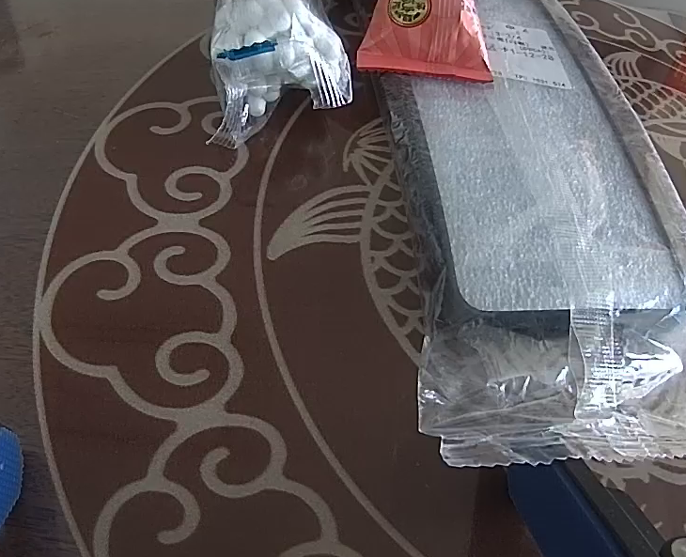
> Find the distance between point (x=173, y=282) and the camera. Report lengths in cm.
About 13.8 cm.
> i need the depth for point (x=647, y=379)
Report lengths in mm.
The camera is 125 mm from point (x=647, y=379).
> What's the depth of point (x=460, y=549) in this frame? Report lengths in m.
0.110 m or so.
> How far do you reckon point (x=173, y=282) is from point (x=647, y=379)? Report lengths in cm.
Around 11.9 cm, point to point.
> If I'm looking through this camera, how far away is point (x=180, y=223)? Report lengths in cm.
The camera is 14.9 cm from point (x=180, y=223).
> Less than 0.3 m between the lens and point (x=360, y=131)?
Yes
